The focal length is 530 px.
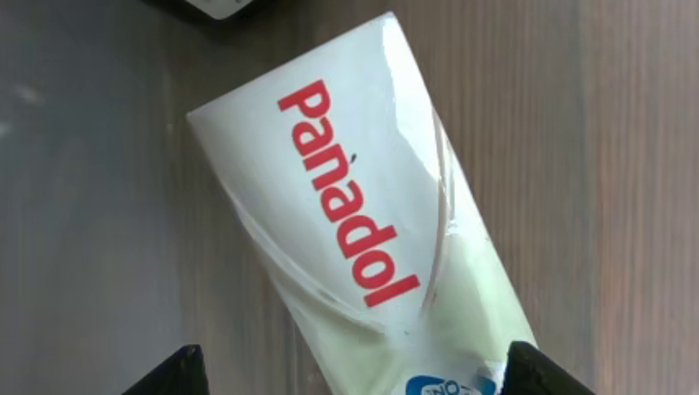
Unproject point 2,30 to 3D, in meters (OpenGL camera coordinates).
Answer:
(-0.102, 0.049, -0.155)

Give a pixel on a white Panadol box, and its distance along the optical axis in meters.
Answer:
(328, 234), 0.107 meters

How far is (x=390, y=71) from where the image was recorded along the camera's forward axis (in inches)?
4.15

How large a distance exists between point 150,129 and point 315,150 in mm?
66

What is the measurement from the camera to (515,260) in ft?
0.453

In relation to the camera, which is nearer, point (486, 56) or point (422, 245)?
point (422, 245)

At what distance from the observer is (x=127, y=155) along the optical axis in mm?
152

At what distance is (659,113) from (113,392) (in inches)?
6.67

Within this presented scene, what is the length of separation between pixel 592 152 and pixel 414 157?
58 millimetres

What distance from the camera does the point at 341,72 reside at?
0.106m

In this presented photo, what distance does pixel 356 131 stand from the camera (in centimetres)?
10.5

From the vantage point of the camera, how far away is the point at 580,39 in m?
0.132

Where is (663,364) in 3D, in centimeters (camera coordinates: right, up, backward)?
(8.1, -4.3, -13.4)

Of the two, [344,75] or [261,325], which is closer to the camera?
[344,75]

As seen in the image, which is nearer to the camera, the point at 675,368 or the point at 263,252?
the point at 263,252

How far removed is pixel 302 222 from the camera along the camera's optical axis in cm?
10.8

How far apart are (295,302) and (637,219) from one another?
89mm

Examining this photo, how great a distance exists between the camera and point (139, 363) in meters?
0.155
